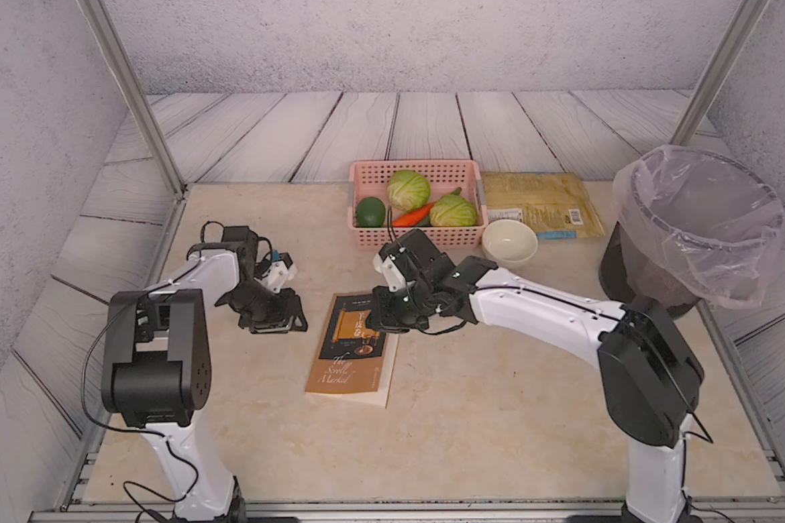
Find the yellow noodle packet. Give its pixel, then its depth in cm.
(559, 205), 116.3 cm
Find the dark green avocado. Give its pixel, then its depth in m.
(370, 212), 1.126 m
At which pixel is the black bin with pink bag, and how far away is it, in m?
(691, 222), 0.958 m
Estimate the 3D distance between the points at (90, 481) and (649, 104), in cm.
127.9
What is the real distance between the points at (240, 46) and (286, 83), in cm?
11.5
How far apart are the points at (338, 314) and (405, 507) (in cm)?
35.2
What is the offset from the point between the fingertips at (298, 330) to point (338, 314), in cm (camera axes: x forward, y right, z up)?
3.8, 7.2, 2.3
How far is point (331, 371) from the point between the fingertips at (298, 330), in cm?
10.4
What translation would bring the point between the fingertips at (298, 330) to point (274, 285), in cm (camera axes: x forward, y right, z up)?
-6.0, -3.2, 9.2
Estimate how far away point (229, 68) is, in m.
1.04
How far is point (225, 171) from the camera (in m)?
1.25
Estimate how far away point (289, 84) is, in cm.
106.9
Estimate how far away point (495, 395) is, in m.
0.90
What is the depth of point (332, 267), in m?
1.08
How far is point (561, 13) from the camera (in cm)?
95.4
